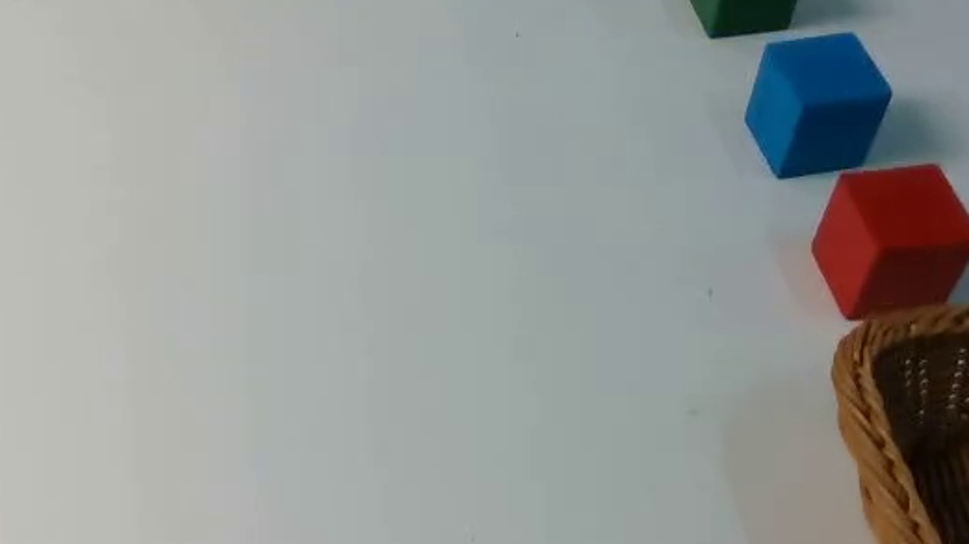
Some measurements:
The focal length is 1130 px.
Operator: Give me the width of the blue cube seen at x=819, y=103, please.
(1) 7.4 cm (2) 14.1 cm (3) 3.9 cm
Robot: 1
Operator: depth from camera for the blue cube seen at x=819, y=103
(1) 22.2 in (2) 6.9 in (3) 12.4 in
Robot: 1
